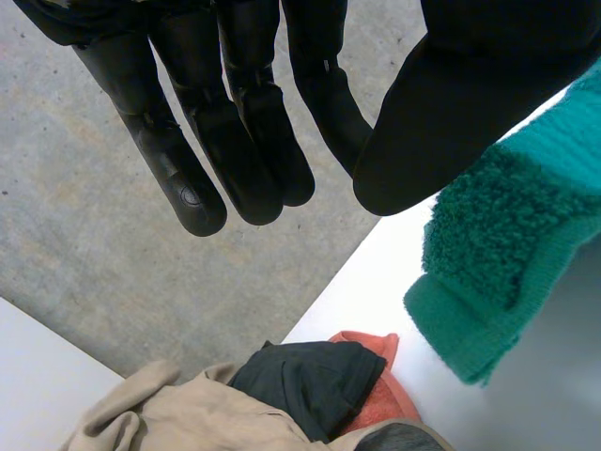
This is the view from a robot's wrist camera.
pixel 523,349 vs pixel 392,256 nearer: Pixel 523,349
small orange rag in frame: Yes
